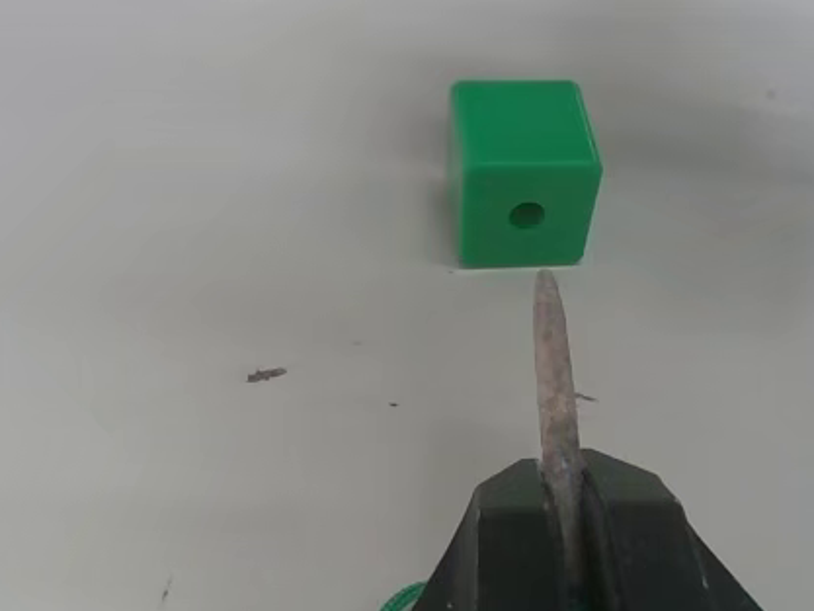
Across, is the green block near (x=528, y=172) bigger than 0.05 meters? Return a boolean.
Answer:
false
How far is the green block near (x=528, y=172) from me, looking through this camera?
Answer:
0.151 meters
